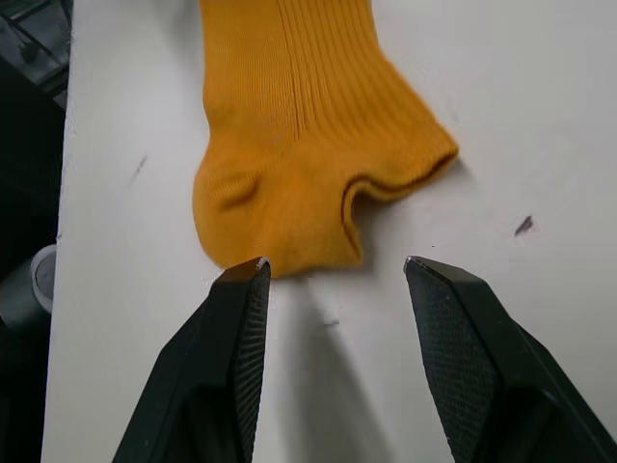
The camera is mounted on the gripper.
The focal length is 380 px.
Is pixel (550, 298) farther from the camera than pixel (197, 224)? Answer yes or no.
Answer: no
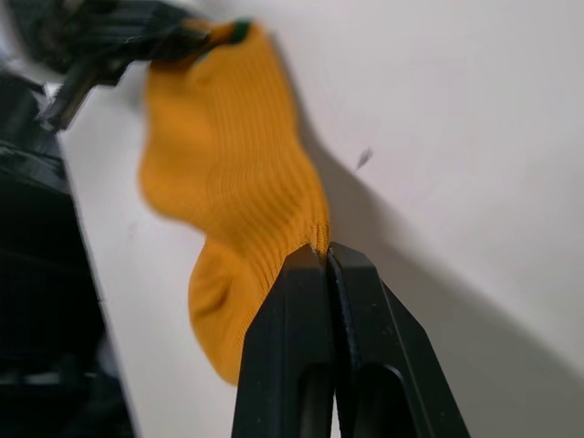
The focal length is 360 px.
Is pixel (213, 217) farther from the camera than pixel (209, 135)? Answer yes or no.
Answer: no
